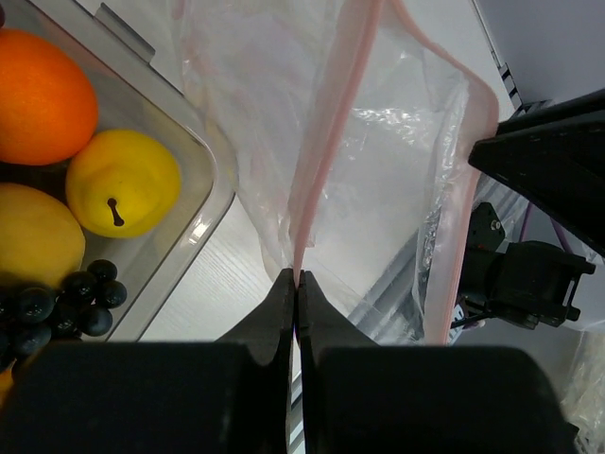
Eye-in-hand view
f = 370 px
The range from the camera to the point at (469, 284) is 44.4cm.
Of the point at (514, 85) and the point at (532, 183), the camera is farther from the point at (514, 85).
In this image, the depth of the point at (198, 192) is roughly 26.0cm.
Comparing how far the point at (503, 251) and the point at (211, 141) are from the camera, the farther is the point at (503, 251).
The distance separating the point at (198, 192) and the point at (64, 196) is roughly 10.1cm.
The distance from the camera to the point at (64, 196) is 26.8cm.
